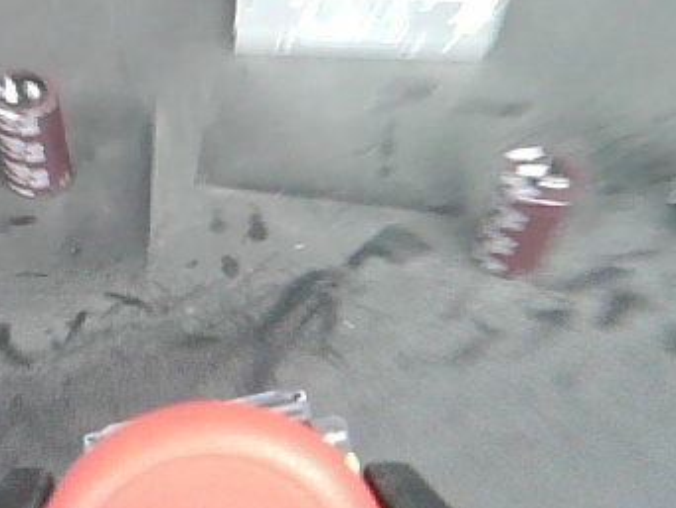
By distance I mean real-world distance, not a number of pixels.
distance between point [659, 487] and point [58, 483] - 0.32 metres
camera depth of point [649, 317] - 0.43 metres
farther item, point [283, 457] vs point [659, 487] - Point [659, 487]
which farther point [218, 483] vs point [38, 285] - Point [38, 285]
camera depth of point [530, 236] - 0.41 metres
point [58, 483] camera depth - 0.10 metres
